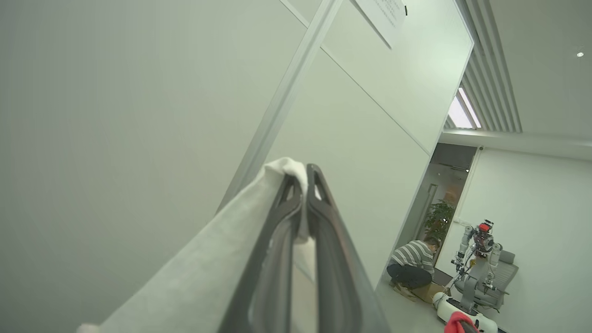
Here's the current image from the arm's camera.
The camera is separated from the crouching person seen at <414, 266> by 254cm.
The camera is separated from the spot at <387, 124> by 90cm.
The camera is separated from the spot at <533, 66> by 174cm.
